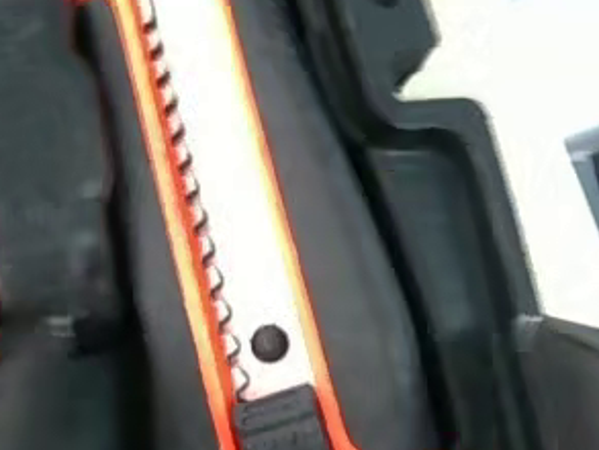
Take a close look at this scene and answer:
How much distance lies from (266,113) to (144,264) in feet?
0.089

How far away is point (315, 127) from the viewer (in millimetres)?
114

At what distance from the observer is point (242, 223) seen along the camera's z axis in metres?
0.110

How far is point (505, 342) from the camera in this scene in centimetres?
10.9

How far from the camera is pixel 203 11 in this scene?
0.119 m

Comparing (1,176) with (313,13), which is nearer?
(1,176)

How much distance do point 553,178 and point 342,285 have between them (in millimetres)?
60

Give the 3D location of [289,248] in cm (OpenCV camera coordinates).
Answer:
(-0.2, 0.3, 10.8)

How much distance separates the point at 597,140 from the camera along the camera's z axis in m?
0.342

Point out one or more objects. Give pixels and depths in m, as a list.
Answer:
- utility knife (252, 322): 0.107 m

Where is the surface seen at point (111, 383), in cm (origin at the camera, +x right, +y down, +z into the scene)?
(-2.6, 2.2, 10.8)

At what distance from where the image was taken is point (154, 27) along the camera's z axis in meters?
0.120

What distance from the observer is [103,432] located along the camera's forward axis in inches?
4.16

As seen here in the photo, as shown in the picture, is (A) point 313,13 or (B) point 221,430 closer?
(B) point 221,430

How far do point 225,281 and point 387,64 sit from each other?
3.9 cm

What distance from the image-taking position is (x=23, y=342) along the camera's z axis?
9.4 centimetres
